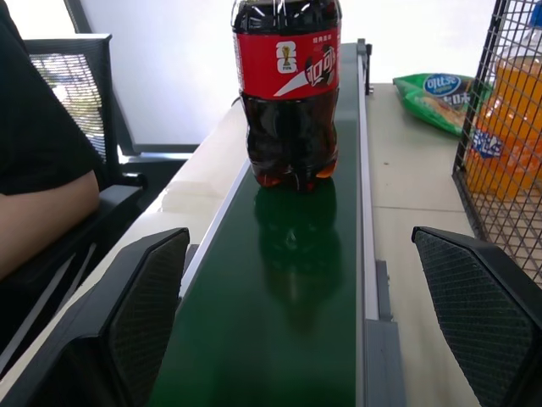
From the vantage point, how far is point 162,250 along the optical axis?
80 mm

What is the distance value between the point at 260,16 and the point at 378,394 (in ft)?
0.59

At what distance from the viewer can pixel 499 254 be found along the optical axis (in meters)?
0.07

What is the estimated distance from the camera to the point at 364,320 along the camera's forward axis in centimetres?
14.2

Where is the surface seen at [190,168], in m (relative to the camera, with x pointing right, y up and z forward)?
(-0.107, 0.048, 0.445)

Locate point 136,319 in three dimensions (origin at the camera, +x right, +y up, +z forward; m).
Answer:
(-0.026, -0.022, 0.065)

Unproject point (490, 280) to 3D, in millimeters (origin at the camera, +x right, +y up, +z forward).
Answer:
(44, -15, 66)

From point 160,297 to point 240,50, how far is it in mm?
158

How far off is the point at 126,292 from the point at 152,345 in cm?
1.5

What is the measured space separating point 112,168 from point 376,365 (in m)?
0.71

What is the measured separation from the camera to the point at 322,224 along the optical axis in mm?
198

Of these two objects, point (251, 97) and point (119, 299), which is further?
point (251, 97)

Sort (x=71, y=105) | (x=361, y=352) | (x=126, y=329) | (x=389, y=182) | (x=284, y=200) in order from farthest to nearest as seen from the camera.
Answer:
(x=71, y=105)
(x=389, y=182)
(x=284, y=200)
(x=361, y=352)
(x=126, y=329)

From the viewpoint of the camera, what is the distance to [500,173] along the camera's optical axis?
28.4cm

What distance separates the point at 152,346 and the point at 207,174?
1.170 ft

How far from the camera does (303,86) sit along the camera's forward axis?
186mm

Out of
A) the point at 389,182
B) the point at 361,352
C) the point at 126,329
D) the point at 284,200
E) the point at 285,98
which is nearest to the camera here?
the point at 126,329

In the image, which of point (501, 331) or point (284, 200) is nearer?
point (501, 331)

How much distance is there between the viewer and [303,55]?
0.18 meters

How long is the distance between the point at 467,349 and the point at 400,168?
31.9 centimetres

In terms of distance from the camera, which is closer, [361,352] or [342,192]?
[361,352]

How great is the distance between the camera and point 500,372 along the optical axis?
0.06m

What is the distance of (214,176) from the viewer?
0.41 m
